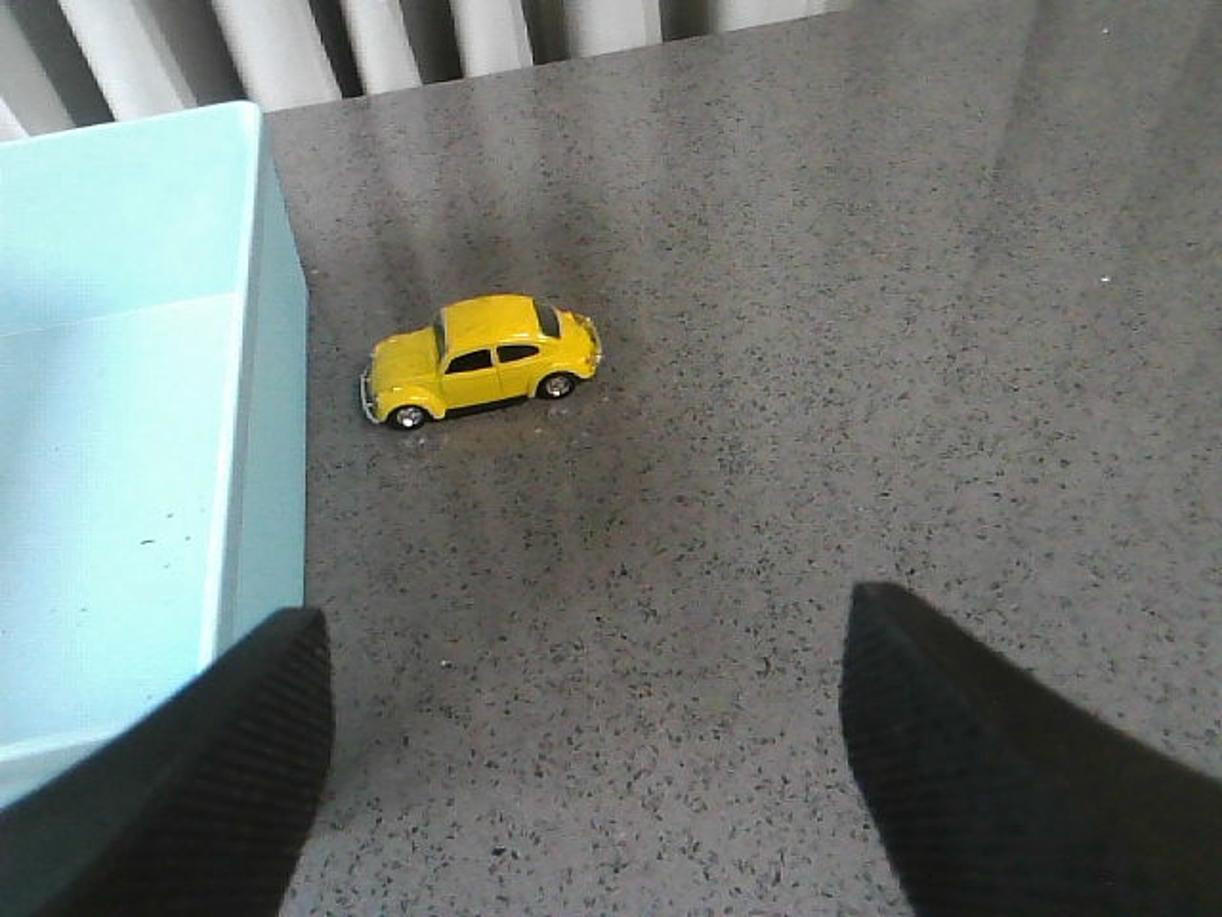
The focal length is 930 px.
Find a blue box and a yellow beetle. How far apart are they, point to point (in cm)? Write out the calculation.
Blue box: pixel (155, 285), depth ≈ 49.4 cm
Yellow beetle: pixel (499, 348), depth ≈ 41.2 cm
Gap across the image ≈ 19.3 cm
Depth gap = 49.4 - 41.2 = 8.2 cm
Straight-line distance = sqrt(gap across the image^2 + depth gap^2) = sqrt(19.3^2 + 8.2^2) = 21.0 cm
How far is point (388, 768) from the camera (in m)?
0.32
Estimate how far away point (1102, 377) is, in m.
0.42
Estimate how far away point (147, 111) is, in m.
0.66
